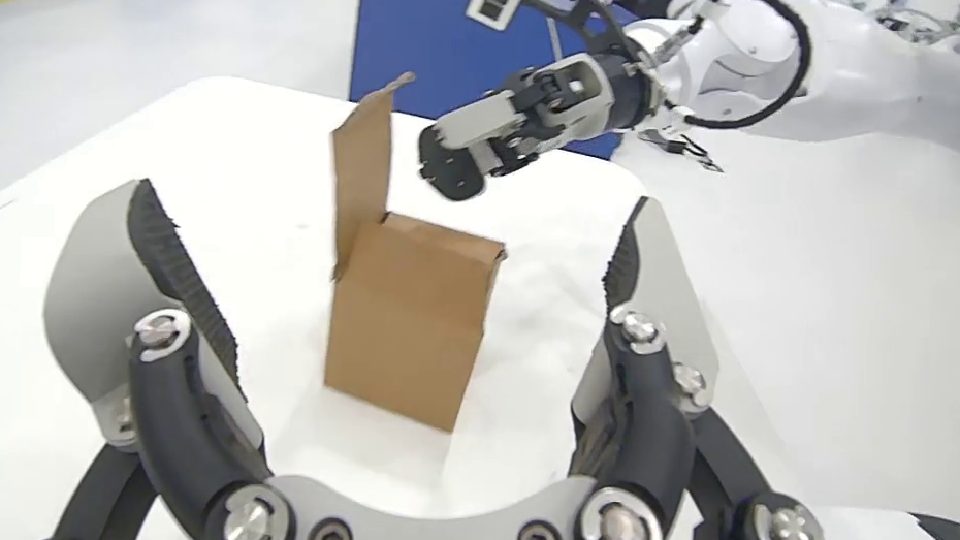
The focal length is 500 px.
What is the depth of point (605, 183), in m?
0.61
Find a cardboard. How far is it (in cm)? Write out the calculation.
Pixel: (412, 291)
Opposite edges: (336, 250), (504, 255)
Apparent span = sqrt((504 - 336)^2 + (255 - 250)^2) = 168 px
Real span: about 8.9 cm
Depth = focal length * real span / apparent span = 500 * 8.9 / 168 = 26.5 cm
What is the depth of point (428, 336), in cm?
25.2
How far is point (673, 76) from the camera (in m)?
0.34
